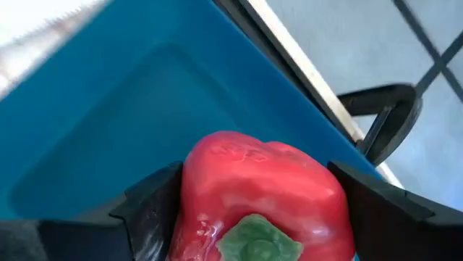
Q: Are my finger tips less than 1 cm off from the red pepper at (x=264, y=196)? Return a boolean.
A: false
